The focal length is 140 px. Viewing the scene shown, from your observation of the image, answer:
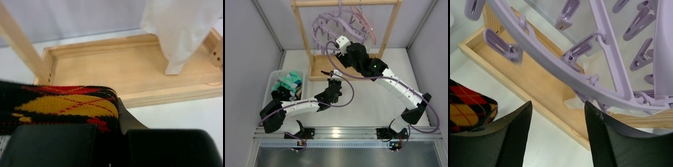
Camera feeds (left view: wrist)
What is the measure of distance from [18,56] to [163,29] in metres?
0.36

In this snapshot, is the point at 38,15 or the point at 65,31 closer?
the point at 38,15

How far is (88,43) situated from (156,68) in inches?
9.23

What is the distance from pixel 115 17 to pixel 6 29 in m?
0.39

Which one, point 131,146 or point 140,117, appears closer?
point 131,146

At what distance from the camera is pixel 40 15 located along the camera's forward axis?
509mm

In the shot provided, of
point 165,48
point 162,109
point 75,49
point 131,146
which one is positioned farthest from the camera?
point 75,49

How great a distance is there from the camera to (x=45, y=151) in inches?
1.22

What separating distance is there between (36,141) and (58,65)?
47.5cm

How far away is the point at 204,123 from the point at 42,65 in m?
0.44

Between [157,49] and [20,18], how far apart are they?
0.52m

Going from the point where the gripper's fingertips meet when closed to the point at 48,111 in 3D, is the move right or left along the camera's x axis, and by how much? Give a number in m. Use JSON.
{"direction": "left", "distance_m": 0.032}

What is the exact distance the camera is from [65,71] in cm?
45.2

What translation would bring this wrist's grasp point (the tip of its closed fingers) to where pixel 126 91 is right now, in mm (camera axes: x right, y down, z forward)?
(36, 3, 237)

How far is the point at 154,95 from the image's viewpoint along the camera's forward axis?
1.046 ft

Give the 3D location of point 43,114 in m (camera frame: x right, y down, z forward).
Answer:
(-0.031, 0.014, 0.060)

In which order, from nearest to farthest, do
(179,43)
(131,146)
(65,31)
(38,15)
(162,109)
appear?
(131,146) → (179,43) → (162,109) → (38,15) → (65,31)

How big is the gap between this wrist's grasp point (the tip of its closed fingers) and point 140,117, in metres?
0.22

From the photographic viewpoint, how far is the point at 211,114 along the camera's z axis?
1.085ft

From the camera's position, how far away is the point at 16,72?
47.5 cm

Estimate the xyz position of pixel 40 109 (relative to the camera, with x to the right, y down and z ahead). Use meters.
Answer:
(-0.034, 0.012, 0.063)

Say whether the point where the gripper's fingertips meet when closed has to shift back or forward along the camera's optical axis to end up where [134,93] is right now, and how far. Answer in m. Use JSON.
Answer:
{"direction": "forward", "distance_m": 0.177}

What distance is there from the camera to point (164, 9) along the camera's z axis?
336mm

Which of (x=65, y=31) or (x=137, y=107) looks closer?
(x=137, y=107)

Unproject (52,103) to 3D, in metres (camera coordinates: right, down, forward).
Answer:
(-0.030, 0.010, 0.068)

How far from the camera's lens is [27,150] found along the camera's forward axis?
31 mm

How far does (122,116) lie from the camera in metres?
0.09
